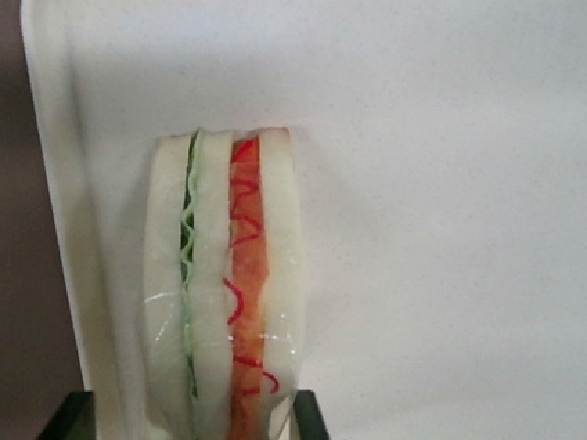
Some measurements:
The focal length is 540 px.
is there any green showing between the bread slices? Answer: Yes, there's a green layer between two of the slices.
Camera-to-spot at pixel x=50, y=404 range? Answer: 229 millimeters.
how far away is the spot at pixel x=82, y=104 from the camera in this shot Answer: 184 millimeters.
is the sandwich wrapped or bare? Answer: wrapped in clear plastic
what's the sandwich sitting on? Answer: a white speckled tray
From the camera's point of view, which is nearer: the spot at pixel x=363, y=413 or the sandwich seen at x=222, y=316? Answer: The sandwich seen at x=222, y=316.
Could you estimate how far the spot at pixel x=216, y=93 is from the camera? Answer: 190 millimeters.
